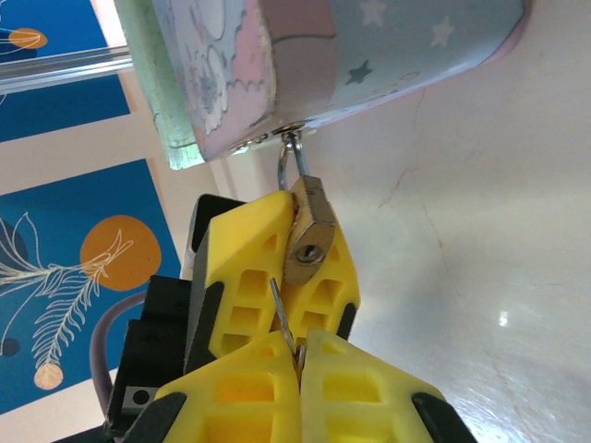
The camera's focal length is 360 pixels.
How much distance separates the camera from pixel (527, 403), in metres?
0.139 m
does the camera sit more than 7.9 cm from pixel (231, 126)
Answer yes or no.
yes
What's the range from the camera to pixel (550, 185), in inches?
4.1 in
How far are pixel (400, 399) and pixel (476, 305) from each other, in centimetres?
10.3 cm
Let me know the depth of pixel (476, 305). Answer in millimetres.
148 mm
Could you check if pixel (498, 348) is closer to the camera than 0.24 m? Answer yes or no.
yes
